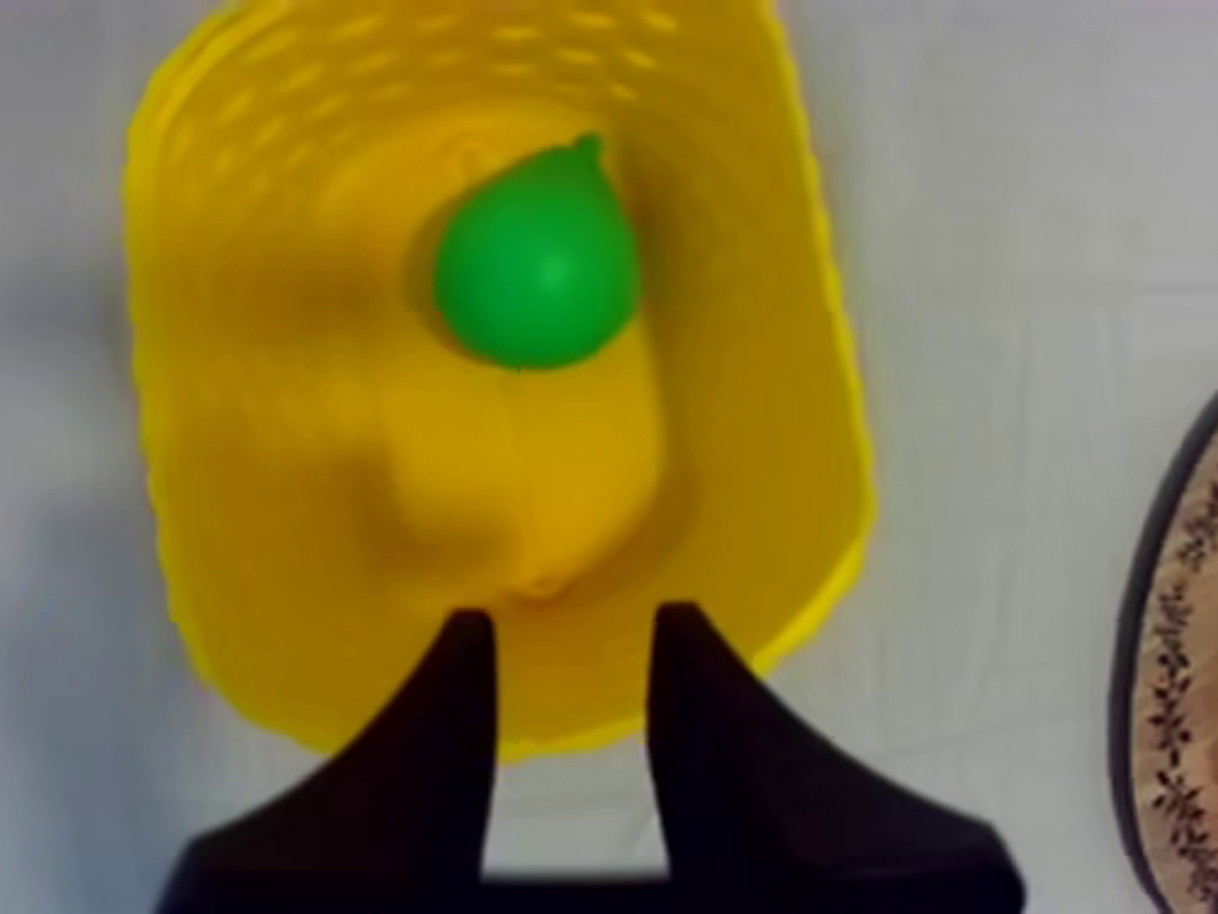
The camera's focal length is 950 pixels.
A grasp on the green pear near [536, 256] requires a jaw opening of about 6.5cm.
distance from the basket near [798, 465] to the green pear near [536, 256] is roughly 9.9cm
